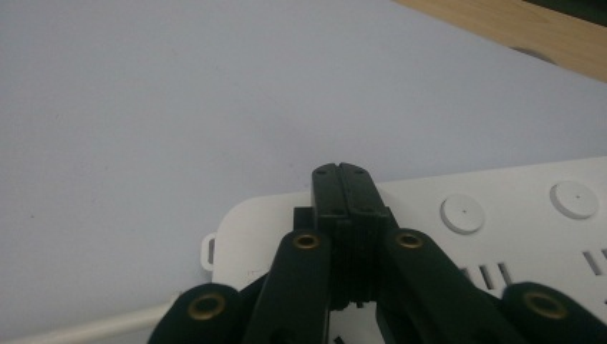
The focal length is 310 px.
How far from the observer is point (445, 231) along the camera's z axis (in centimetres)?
10.8

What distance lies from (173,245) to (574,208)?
6.25 inches

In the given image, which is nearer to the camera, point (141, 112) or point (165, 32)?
point (141, 112)

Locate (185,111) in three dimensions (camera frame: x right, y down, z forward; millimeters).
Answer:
(-68, -35, 181)

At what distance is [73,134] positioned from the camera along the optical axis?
0.568ft

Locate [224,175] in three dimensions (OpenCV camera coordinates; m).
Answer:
(-0.040, 0.002, 0.158)

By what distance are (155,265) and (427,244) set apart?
0.116 meters

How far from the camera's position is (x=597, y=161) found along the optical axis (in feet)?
0.402

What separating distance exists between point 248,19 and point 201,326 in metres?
0.223

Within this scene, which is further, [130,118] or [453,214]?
[130,118]

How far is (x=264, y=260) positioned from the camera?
4.08 inches

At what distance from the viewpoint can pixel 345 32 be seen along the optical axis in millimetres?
217

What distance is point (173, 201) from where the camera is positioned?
15.1 cm

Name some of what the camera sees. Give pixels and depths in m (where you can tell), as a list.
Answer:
- strip [503, 215]: 0.111 m
- cord [88, 330]

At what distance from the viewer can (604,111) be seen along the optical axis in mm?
177

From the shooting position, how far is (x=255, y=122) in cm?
17.6

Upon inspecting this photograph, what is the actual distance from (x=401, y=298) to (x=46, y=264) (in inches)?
6.00

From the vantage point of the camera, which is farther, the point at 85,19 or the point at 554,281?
the point at 85,19
